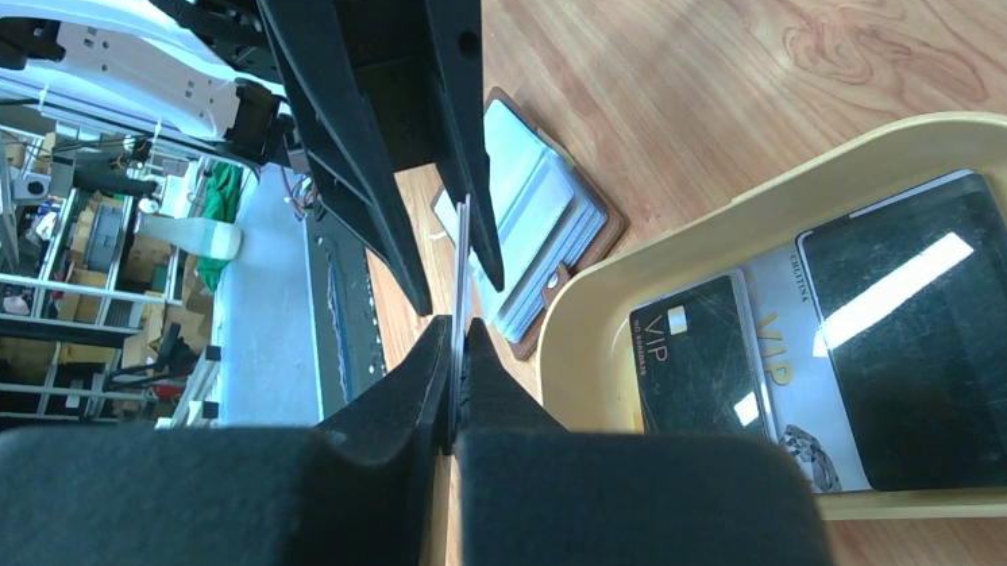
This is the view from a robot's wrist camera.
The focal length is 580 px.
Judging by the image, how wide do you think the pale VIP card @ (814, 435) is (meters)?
0.023 metres
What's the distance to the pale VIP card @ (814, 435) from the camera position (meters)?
0.193 metres
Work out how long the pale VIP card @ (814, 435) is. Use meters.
0.084 metres
